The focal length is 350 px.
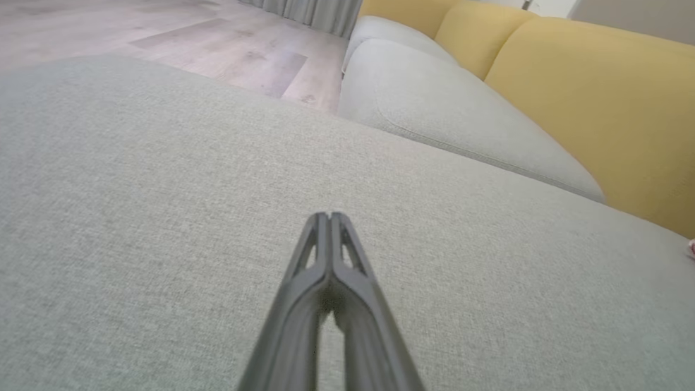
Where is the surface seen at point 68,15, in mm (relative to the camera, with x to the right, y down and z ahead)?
(-1312, -848, 1495)

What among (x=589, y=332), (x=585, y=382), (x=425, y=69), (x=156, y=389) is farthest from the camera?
(x=425, y=69)

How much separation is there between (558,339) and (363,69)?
0.960 meters

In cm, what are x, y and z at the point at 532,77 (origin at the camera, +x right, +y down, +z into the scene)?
(65.8, -42.3, 125.8)

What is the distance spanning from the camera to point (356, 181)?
12.21 inches

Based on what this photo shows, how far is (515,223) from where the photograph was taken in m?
0.342

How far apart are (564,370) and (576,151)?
0.880 m

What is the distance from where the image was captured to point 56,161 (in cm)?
21.5

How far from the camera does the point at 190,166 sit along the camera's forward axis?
0.252 m

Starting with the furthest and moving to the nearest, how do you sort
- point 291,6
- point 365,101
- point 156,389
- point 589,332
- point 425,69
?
point 291,6 → point 425,69 → point 365,101 → point 589,332 → point 156,389

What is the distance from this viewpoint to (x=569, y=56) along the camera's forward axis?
1.096 m

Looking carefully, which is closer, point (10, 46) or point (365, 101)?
point (365, 101)

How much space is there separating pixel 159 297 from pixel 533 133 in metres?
0.892

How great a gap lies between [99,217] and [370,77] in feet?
2.774

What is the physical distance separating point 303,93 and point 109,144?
1.493 meters

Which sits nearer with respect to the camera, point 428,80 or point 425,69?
point 428,80

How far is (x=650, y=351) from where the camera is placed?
25.8 centimetres

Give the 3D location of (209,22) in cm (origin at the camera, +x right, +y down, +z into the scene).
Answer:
(-91.3, -114.6, 221.5)

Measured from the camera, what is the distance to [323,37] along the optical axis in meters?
3.079

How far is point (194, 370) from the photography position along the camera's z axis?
0.488 ft

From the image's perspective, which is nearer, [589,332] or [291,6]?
[589,332]

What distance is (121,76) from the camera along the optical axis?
35.8cm

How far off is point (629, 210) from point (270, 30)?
2.543m
